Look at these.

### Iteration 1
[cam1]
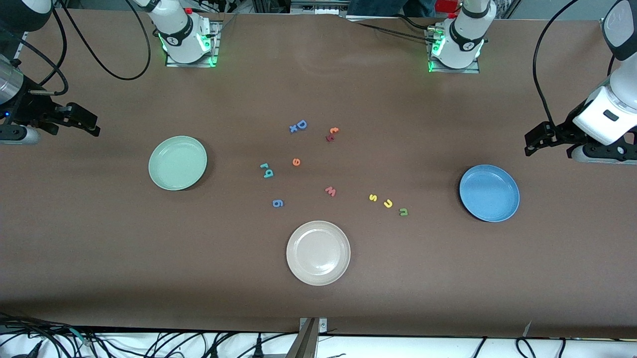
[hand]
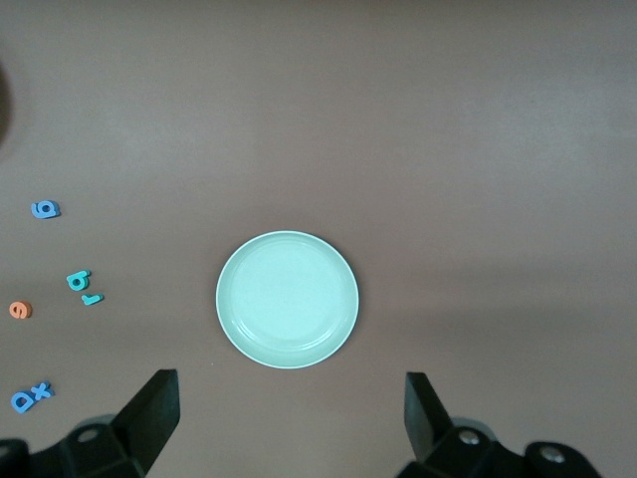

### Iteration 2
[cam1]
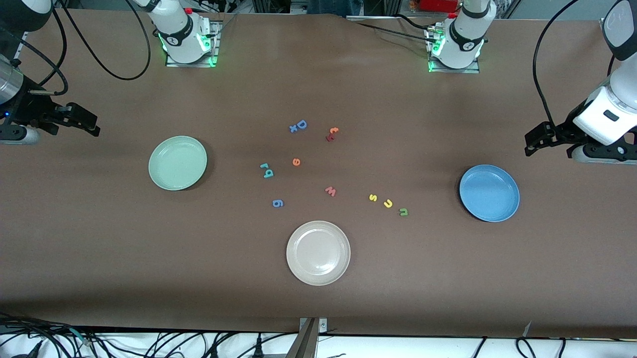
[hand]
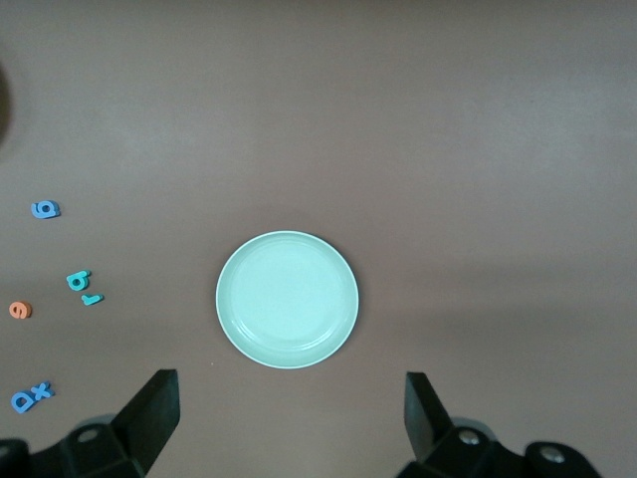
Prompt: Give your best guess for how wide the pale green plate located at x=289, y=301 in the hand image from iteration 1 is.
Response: It's about 200 millimeters across.

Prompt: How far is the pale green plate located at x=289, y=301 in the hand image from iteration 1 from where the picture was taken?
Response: About 555 millimeters from the camera.

